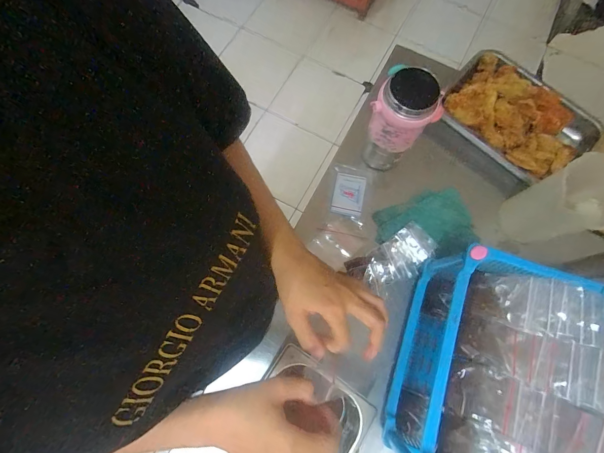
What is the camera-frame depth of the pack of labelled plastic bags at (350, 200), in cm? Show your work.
Opposite edges: (353, 166), (346, 224)
Physical size parallel to the image plane ≈ 11.6 cm
Size in pixels = √((353 - 346)² + (224 - 166)²) = 58 px
Focal length ≈ 310 px
Depth = focal length · physical size / size in pixels = 310 · 11.6 / 58 = 62.0 cm
